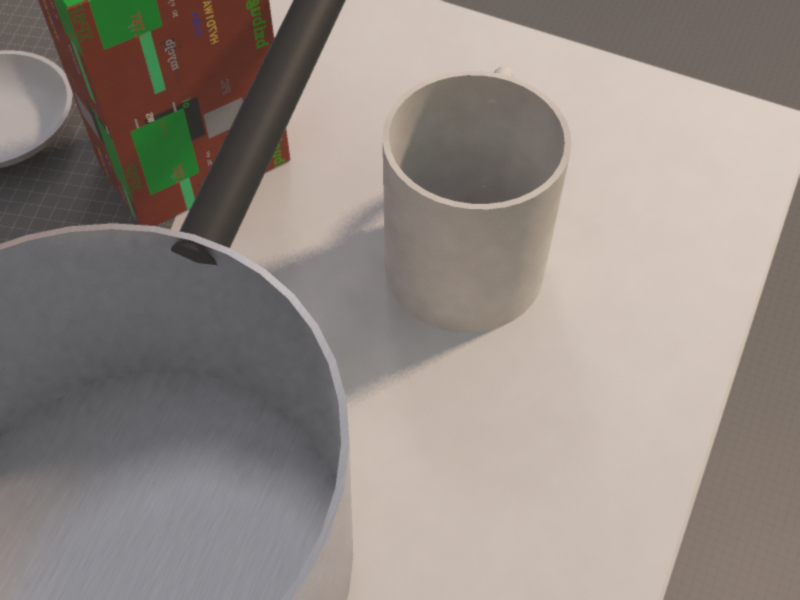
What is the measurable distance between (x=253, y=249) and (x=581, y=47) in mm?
258

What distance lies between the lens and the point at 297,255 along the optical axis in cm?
53.8

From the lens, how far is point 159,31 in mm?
455

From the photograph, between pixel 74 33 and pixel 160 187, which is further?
pixel 160 187

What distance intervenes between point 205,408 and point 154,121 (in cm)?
14.7

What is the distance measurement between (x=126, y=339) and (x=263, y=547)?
118mm

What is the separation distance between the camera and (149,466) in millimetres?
462

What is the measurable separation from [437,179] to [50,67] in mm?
250

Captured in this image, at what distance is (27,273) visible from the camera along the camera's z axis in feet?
1.350

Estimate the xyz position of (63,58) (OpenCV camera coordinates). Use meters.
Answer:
(-0.171, -0.122, 0.495)

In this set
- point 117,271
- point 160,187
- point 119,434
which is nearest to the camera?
point 117,271

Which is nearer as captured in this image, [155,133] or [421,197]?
[421,197]

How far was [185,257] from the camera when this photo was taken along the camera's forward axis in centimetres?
40.9

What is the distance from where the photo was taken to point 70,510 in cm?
45.0

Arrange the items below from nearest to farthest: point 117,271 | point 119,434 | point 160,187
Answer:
point 117,271 < point 119,434 < point 160,187

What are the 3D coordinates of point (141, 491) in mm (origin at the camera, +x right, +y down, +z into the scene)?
(-120, 89, 455)

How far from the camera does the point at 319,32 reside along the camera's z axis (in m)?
0.445

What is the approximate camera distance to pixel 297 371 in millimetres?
426

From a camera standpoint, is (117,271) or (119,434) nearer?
(117,271)

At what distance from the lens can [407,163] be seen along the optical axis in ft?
1.652

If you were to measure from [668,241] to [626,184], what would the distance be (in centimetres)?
4.5

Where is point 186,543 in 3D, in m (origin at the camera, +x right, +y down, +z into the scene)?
(-0.096, 0.110, 0.441)

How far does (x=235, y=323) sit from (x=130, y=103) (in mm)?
127
